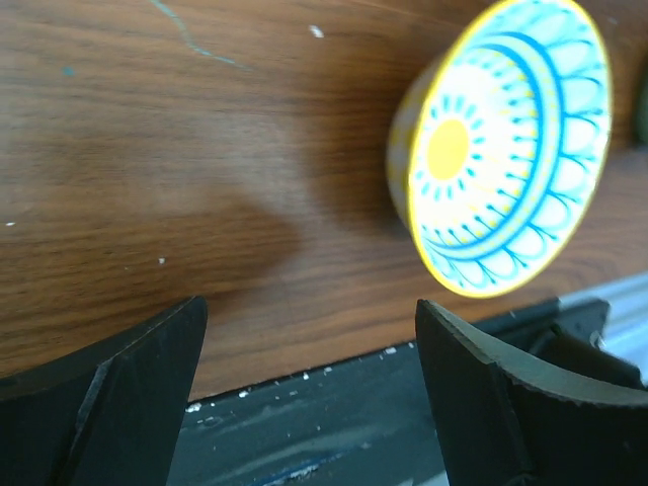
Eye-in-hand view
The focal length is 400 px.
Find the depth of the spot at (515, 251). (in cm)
20
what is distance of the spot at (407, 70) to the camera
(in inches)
7
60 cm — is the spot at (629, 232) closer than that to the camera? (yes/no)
Yes
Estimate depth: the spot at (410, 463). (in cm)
28
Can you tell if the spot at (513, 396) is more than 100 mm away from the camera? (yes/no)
No
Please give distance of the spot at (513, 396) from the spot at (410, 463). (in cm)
24
